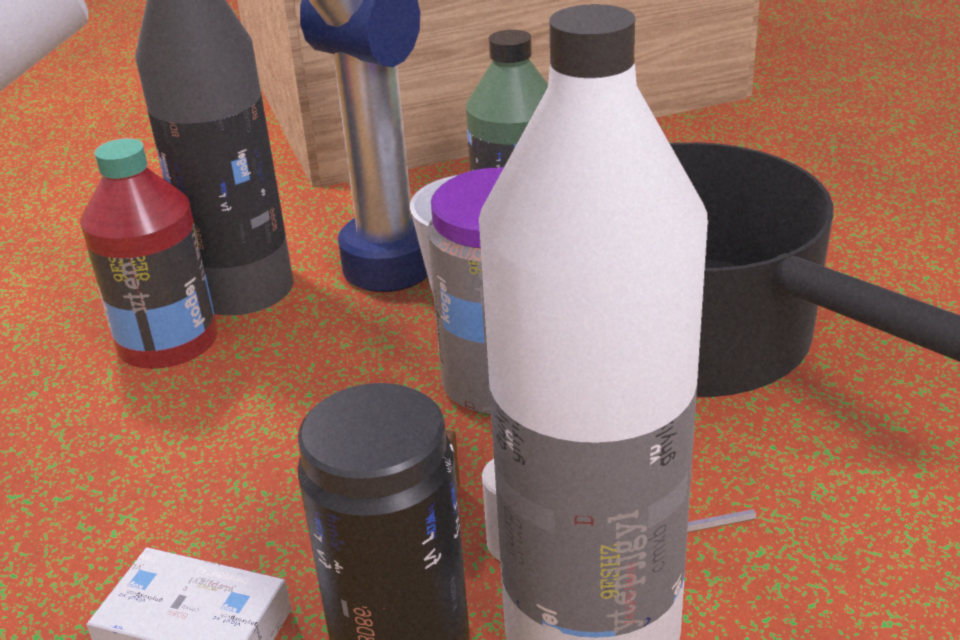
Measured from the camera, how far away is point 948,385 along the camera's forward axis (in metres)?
0.71

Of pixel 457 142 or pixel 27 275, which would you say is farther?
pixel 457 142

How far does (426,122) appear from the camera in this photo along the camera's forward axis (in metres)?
0.98

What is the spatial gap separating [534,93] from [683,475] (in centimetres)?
39.1

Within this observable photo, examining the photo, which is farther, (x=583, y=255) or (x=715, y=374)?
(x=715, y=374)

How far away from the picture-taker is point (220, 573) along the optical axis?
585 mm

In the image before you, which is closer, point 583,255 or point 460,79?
point 583,255

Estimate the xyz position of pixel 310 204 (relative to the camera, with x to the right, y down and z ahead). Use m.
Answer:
(-0.141, -0.096, 0.959)

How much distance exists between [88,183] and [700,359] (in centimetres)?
59.1

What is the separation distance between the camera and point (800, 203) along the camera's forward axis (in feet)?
2.52

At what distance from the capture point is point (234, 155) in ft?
2.50

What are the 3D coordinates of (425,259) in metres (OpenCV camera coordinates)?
(-0.037, -0.041, 0.776)

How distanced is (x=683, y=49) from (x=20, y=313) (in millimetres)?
604

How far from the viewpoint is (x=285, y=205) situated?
3.149ft

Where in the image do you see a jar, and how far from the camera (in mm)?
(383,515), 474 mm

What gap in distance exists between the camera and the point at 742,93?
108.2 centimetres

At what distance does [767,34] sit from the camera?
3.996 feet

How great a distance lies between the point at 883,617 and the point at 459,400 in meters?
0.28
